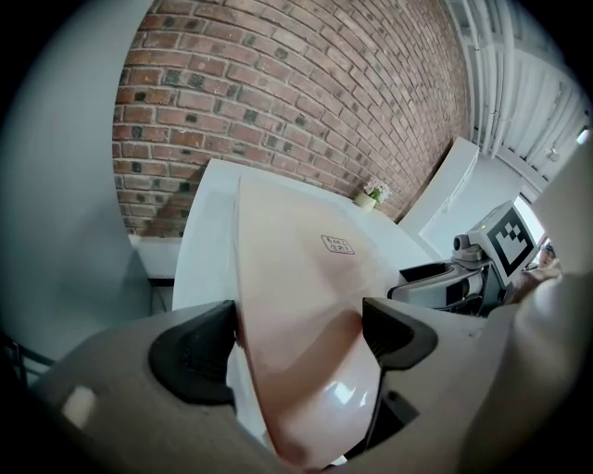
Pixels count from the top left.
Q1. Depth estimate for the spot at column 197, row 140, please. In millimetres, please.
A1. 337

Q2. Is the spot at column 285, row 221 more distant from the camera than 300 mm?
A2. No

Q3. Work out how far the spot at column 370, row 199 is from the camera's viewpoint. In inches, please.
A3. 28.6

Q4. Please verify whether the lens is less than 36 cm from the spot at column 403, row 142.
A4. No

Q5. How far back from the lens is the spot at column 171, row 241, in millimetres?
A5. 520

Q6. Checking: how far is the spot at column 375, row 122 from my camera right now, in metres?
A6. 0.519

